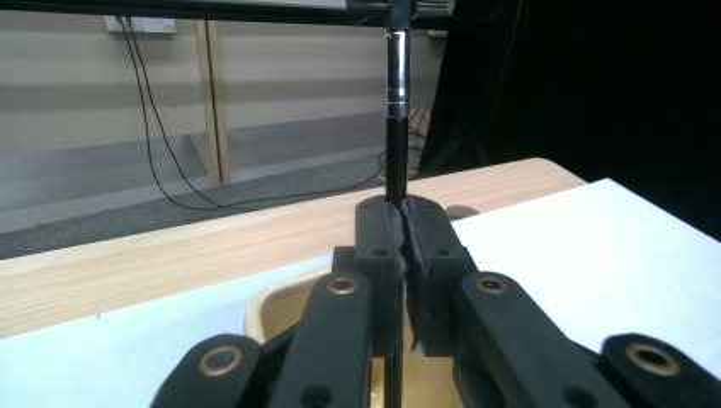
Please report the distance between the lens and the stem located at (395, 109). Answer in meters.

0.105 meters

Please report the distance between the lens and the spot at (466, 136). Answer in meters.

1.448 meters

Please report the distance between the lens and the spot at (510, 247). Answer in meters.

0.361 meters

